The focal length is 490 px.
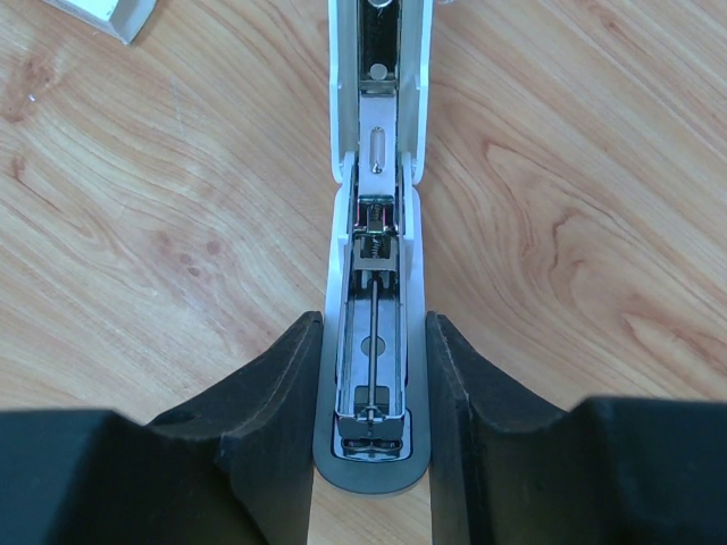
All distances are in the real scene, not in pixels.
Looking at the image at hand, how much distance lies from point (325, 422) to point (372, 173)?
7.1cm

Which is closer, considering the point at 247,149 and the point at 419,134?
the point at 419,134

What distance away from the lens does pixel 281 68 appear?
7.22 inches

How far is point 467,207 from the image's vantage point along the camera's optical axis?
0.601ft

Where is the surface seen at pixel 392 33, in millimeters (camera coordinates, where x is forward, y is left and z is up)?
(136, -8, 67)

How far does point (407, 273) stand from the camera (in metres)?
0.133

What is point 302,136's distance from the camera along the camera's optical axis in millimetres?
183

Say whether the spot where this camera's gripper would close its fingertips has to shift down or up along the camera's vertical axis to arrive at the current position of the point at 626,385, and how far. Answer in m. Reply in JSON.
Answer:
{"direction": "down", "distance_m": 0.026}

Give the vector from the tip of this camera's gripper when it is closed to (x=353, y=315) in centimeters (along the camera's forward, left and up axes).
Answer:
(-2.0, -0.1, 0.6)

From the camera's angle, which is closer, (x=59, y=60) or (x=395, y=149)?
(x=395, y=149)

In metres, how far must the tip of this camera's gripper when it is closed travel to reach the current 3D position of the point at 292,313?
0.039

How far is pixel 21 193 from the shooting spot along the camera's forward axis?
0.181 metres

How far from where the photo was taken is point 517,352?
0.598ft

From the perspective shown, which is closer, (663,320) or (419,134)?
(419,134)

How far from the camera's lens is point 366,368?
12.2 cm

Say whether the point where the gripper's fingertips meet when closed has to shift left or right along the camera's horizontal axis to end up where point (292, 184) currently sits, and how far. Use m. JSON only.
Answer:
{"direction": "left", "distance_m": 0.023}

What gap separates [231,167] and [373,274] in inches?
3.24

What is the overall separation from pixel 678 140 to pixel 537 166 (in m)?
0.057

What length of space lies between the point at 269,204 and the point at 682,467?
16.5 cm

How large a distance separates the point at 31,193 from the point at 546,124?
0.195 meters

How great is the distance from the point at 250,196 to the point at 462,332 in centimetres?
9.4

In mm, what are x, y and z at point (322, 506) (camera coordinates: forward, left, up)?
(180, 15, -87)

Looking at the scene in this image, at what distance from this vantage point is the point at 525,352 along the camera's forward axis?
0.599 feet

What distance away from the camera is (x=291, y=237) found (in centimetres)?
18.2

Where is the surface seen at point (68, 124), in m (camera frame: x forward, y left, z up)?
(0.182, 0.110, 0.055)
